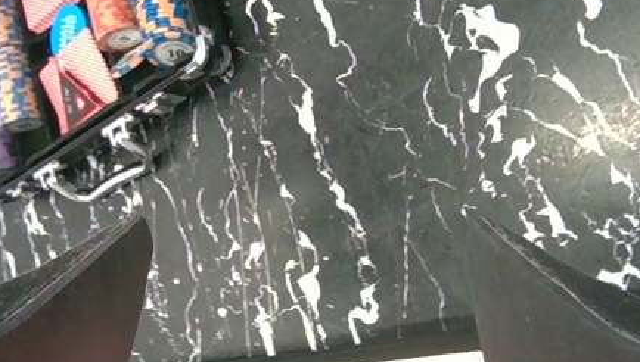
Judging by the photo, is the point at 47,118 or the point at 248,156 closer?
the point at 248,156

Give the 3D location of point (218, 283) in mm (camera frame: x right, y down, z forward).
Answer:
(-71, 72, 453)

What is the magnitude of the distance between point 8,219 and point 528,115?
19.59 inches

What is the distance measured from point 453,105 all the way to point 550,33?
0.062 meters

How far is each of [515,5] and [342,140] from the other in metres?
0.127

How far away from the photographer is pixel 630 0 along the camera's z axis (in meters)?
0.296

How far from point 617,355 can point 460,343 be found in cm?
28.3

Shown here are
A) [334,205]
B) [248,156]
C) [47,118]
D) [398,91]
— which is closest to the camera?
[398,91]

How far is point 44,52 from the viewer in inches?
21.13

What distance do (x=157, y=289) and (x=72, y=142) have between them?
0.425 ft

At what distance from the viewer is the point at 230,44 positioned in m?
0.438

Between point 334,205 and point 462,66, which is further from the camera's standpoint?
point 334,205

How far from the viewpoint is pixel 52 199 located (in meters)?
0.563

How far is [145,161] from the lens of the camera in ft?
1.556

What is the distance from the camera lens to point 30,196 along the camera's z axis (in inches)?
21.49

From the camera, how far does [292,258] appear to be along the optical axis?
41.5 centimetres

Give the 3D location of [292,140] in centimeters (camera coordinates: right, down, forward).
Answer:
(-1.8, -2.7, 41.1)

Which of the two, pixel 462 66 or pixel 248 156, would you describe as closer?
pixel 462 66

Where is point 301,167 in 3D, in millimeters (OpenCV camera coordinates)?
(-12, -9, 408)

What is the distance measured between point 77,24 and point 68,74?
0.040 meters

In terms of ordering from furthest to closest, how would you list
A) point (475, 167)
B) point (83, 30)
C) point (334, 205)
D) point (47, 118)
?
point (47, 118)
point (83, 30)
point (334, 205)
point (475, 167)

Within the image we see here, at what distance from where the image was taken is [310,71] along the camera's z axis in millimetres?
401

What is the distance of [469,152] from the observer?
34.5 centimetres
